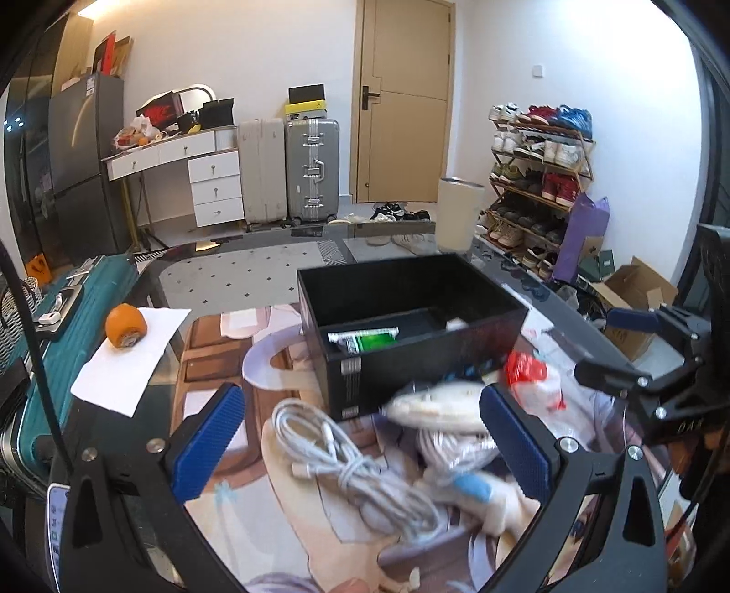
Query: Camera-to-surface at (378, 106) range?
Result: 74.6 inches.
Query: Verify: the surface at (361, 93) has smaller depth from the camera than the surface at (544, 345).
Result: No.
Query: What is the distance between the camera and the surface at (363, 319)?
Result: 11.9 inches.
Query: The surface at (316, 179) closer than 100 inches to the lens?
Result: Yes.
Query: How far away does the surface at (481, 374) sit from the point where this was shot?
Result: 9.4 inches.
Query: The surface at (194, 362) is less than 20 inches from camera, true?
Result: Yes.
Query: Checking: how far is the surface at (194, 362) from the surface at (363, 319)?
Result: 7.3 inches.
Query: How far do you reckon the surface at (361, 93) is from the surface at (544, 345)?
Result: 90.9 inches.
